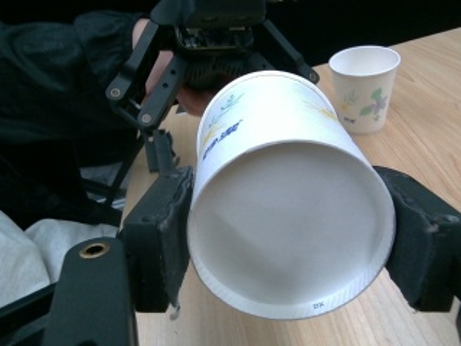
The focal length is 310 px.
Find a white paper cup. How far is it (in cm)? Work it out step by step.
Location: (291, 216)
Edges: (192, 257), (357, 146)
Span in the image = √((357 − 192)² + (257 − 146)²) = 199 px
Real span ≈ 4.8 cm
Distance from the camera = focal length × real span / span in the image = 310 × 4.8 / 199 = 7.5 cm
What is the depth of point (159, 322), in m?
0.243
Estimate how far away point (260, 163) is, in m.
0.071
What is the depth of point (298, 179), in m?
0.073
